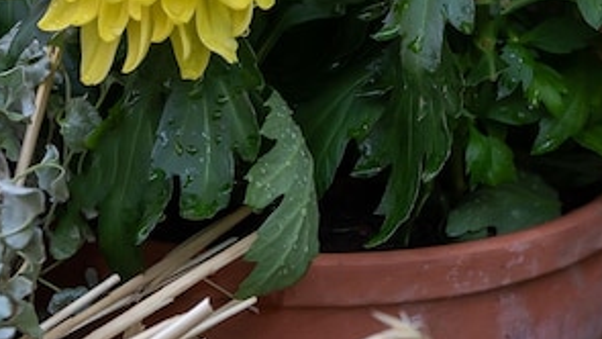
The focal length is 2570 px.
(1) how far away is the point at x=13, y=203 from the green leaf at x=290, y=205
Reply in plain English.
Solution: About 10.7cm apart.
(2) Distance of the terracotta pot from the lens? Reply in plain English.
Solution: I'd say 105.0cm.
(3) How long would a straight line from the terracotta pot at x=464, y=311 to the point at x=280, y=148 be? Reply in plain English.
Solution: Approximately 11.2cm.
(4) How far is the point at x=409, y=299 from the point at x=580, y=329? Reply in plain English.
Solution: 10.3cm or so.
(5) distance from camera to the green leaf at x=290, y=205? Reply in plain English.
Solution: I'd say 100.1cm.
